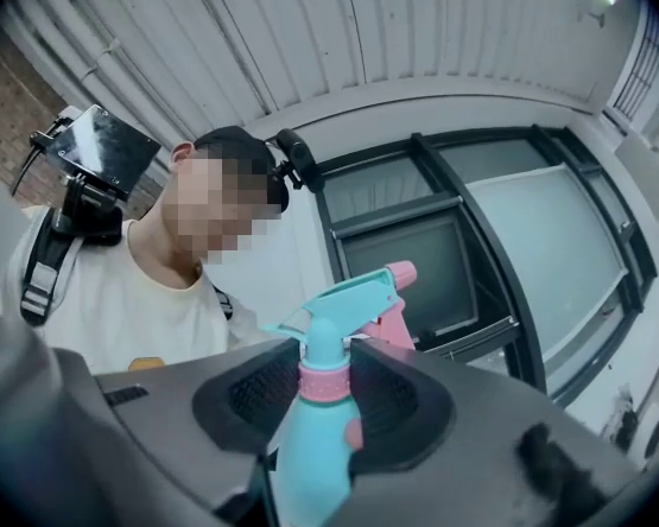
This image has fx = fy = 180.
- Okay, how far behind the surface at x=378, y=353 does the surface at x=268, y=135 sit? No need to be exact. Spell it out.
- one thousand seventy-three millimetres
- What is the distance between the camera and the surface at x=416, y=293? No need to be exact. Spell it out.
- one thousand eighty-seven millimetres
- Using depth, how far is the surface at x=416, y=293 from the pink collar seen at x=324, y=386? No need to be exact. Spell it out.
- one thousand one hundred fifty-one millimetres
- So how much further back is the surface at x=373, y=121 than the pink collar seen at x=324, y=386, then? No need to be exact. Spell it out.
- one thousand eighty-three millimetres
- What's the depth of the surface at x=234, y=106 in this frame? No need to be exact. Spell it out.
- one thousand twelve millimetres
